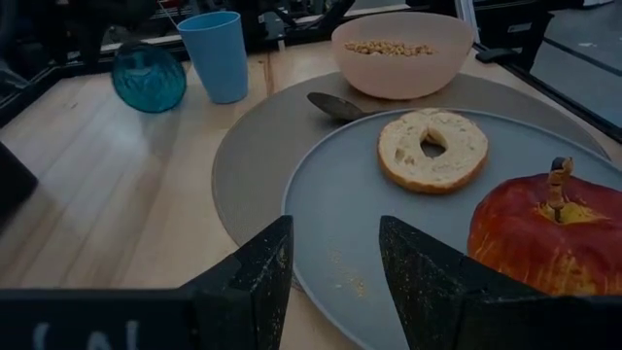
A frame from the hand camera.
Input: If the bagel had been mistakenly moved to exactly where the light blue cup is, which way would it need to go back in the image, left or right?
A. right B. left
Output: A. right
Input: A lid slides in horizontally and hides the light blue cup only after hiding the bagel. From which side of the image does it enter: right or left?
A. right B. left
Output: A. right
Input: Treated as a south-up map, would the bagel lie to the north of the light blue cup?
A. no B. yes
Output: B. yes
